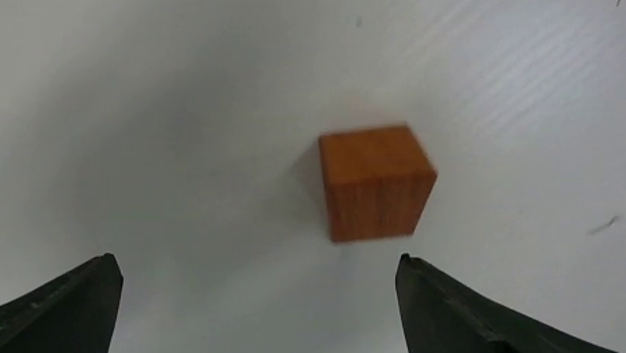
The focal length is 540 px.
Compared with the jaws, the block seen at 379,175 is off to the right.
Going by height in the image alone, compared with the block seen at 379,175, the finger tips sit lower.
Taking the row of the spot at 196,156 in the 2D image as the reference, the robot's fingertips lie below it.
